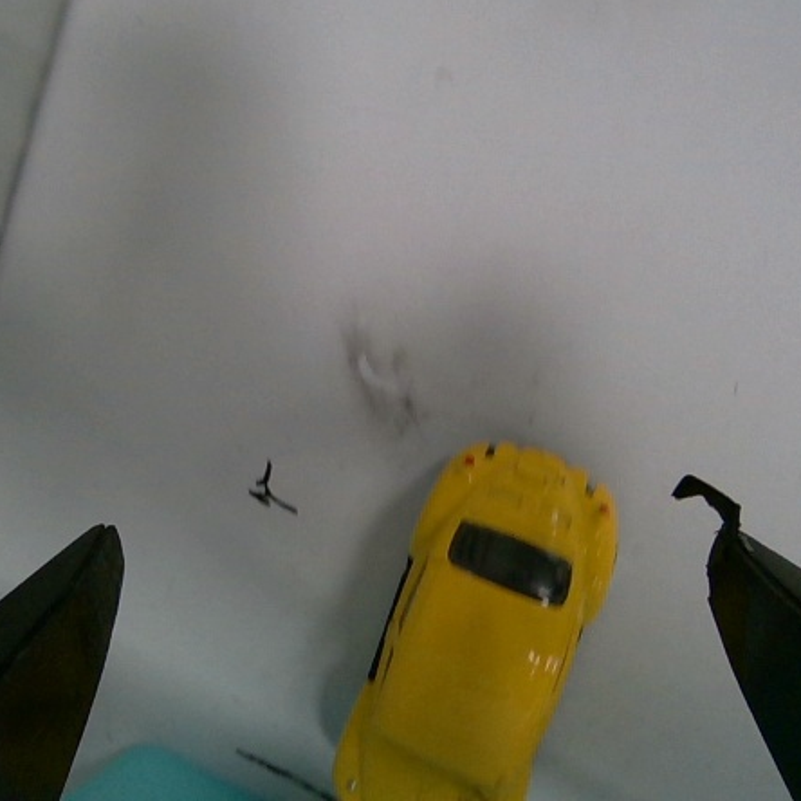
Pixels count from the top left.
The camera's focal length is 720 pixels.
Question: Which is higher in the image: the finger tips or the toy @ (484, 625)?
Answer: The finger tips.

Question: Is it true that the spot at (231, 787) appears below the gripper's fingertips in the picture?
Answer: Yes.

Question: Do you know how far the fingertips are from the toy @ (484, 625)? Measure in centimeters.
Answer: Approximately 6.4 centimeters.

